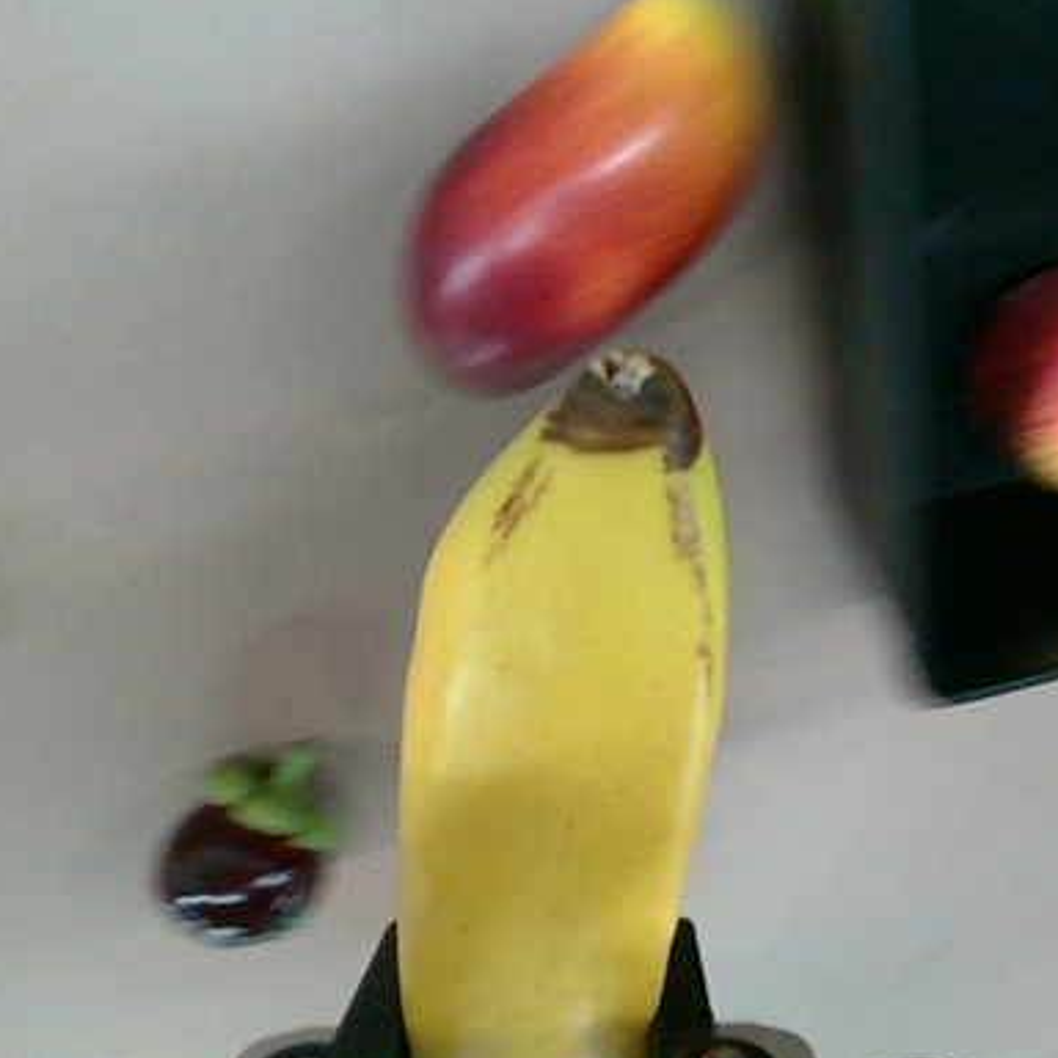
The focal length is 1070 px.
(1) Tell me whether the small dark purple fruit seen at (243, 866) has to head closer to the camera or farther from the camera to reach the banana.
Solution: closer
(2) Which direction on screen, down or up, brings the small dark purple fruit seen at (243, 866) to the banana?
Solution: up
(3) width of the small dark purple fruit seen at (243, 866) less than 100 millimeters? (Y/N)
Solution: Y
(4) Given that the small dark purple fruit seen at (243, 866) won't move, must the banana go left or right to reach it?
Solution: left
